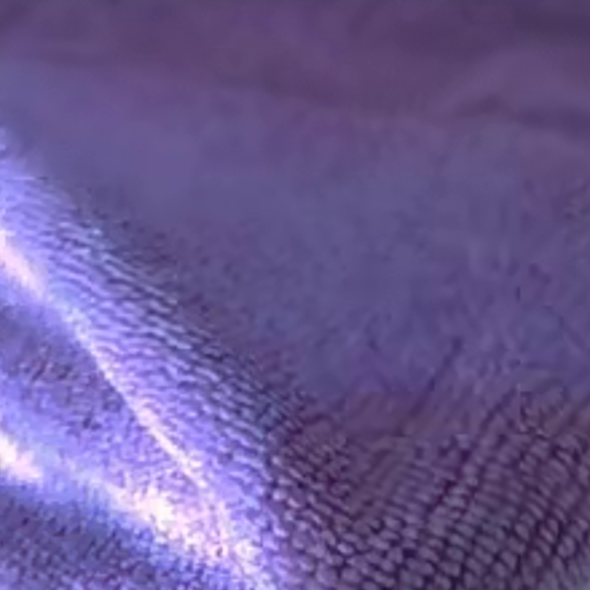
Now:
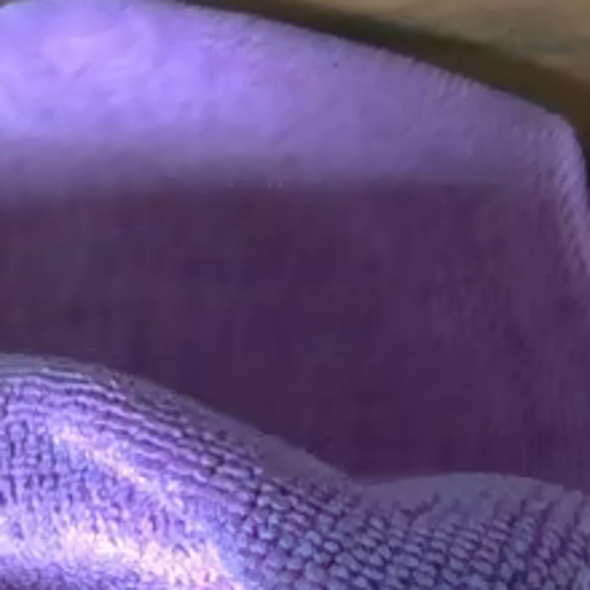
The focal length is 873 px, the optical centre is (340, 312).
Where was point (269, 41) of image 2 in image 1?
out of view
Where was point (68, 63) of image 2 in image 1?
out of view
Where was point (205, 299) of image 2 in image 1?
out of view
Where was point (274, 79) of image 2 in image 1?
out of view
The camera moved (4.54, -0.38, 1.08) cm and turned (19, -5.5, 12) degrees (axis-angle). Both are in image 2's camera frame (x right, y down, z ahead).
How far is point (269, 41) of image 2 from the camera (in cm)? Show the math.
Same point in image 1: out of view, so can't triangulate
Depth ≈ 18.0 cm
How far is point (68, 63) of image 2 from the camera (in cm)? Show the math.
Same point in image 1: out of view, so can't triangulate
Depth ≈ 20.0 cm
